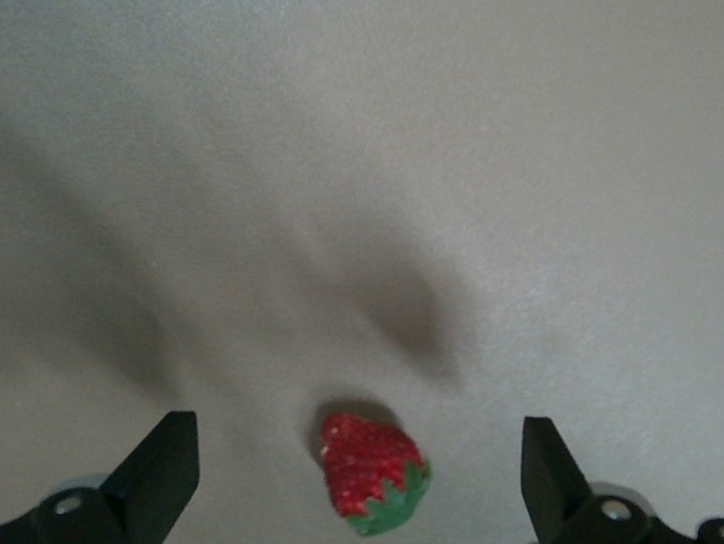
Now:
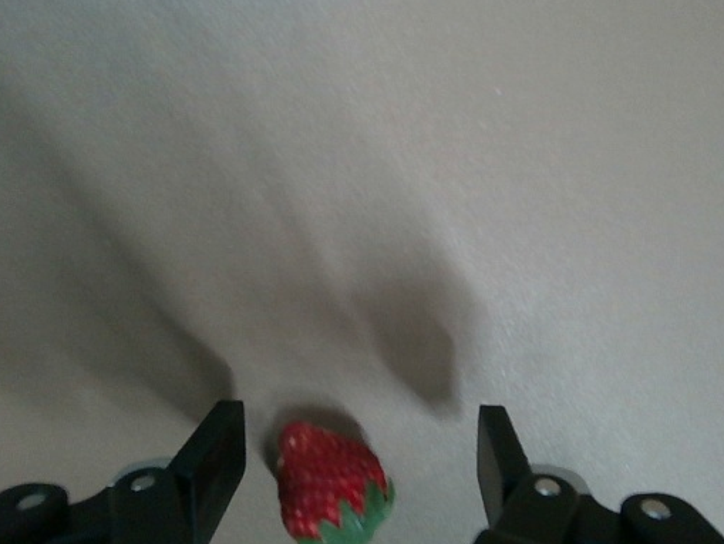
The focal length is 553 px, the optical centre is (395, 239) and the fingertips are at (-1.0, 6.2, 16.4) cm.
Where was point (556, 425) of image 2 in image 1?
[575, 399]
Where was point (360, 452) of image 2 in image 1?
[396, 435]
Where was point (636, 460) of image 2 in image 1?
[652, 428]
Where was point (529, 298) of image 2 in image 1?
[540, 283]
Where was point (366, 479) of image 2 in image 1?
[405, 460]
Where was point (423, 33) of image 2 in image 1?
[416, 44]
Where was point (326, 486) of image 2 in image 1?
[369, 467]
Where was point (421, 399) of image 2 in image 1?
[434, 382]
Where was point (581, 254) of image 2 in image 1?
[585, 239]
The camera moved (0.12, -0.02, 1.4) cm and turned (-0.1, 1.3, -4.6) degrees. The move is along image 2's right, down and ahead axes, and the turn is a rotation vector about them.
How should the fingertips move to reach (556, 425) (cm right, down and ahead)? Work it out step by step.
Same point in image 1: (575, 399)
Lens distortion: small
With the camera's turn undone = (575, 399) rotated by (0.1, -1.3, 4.6) degrees = (548, 410)
Parallax in y = 410 − 425 = -15 px
Pixels from centre = 410 − 239 = 171 px
Depth = (focal length × move down − pixels from centre × move ahead) / parallax = (553 × (-0.02) − 171 × 1.4) / (-15) = (-11.06 − 239.4) / (-15) = -250.46 / (-15) = 16.7 cm
Right of the camera = (x − centre x) × depth / focal length = (556 − 395) × 16.7 / 553 = 4.9 cm
Down from the camera = (y − centre y) × depth / focal length = (425 − 239) × 16.7 / 553 = 5.6 cm
Offset = (right, down, depth) − fingertips = (4.9, 5.6, 16.7) − (-1.0, 6.2, 16.4) = (5.9, -0.6, 0.3) cm
Between the fingers? no
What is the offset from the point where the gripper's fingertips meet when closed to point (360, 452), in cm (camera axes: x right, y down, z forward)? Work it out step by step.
Same point in image 1: (396, 435)
Lens distortion: small
With the camera's turn undone = (396, 435) rotated by (0.1, -1.3, 4.6) degrees = (368, 433)
Parallax in y = 433 − 452 = -19 px
Pixels from centre = 433 − 239 = 194 px
Depth = (focal length × move down − pixels from centre × move ahead) / parallax = (553 × (-0.02) − 194 × 1.4) / (-19) = (-11.06 − 271.6) / (-19) = -282.66 / (-19) = 14.9 cm
Right of the camera = (x − centre x) × depth / focal length = (360 − 395) × 14.9 / 553 = -0.9 cm
Down from the camera = (y − centre y) × depth / focal length = (452 − 239) × 14.9 / 553 = 5.7 cm
Offset = (right, down, depth) − fingertips = (-0.9, 5.7, 14.9) − (-1.0, 6.2, 16.4) = (0.1, -0.5, -1.5) cm
Between the fingers? yes
